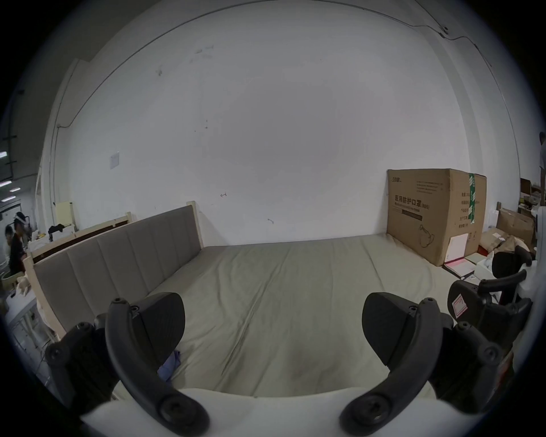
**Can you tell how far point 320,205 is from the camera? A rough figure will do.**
Around 1.11 meters

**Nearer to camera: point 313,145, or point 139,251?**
Point 139,251

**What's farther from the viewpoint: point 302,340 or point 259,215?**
Point 259,215

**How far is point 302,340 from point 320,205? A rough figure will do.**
Around 0.89 meters

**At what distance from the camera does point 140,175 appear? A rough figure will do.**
Around 1.17 meters

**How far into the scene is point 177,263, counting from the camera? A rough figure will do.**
Around 0.88 meters

